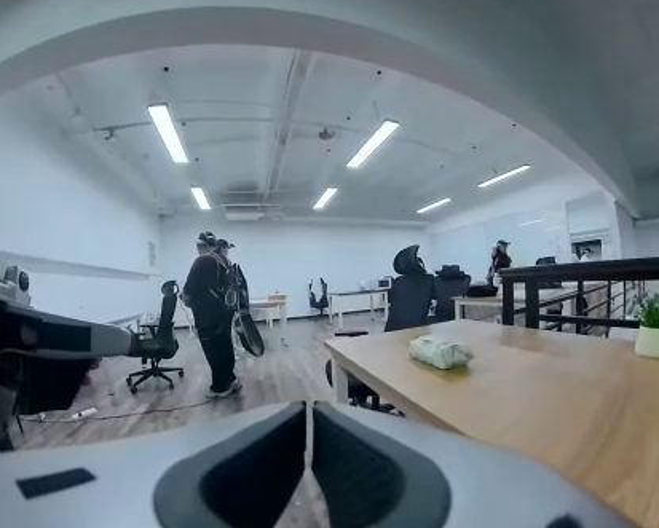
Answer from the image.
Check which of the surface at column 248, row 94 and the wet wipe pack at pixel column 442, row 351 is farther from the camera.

surface at column 248, row 94

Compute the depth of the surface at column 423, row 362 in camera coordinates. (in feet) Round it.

2

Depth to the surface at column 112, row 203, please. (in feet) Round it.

11

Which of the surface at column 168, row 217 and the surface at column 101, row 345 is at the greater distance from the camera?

surface at column 168, row 217

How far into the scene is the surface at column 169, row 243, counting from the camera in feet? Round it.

18

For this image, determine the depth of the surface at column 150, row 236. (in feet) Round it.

16

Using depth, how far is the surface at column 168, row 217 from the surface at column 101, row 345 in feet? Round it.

22

